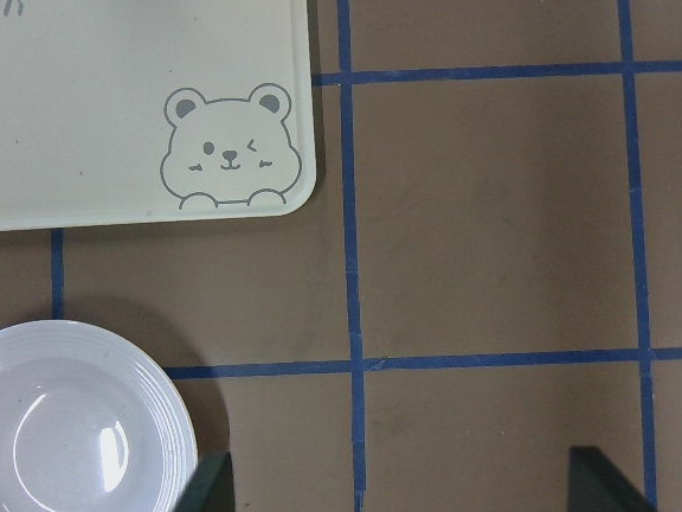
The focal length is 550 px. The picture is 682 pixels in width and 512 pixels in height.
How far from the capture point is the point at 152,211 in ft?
1.511

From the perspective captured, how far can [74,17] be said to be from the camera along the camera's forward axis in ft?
1.533

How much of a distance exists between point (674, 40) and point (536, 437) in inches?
13.82

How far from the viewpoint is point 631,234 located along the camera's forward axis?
0.451 meters

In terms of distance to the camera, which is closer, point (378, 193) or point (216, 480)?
point (216, 480)

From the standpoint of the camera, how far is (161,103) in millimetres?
463

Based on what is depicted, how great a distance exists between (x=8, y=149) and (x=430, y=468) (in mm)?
439

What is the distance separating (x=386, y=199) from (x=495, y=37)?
0.537ft

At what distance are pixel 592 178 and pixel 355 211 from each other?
0.199 meters

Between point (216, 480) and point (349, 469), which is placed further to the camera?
point (349, 469)

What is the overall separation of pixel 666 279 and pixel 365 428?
0.279 metres

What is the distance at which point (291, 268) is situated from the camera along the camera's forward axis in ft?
1.505

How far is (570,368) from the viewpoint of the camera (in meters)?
0.450

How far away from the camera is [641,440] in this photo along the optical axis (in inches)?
17.56

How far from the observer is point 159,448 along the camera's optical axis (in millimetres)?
436

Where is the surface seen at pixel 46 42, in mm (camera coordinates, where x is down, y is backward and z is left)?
(-179, -467, 246)

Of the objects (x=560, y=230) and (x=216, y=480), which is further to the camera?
(x=560, y=230)

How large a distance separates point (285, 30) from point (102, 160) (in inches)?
7.36

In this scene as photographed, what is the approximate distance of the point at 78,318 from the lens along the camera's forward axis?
0.463 meters

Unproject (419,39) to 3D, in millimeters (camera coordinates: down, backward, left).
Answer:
(-181, -461, -66)

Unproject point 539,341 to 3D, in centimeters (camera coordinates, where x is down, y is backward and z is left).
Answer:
(7.1, -45.1, -16.4)
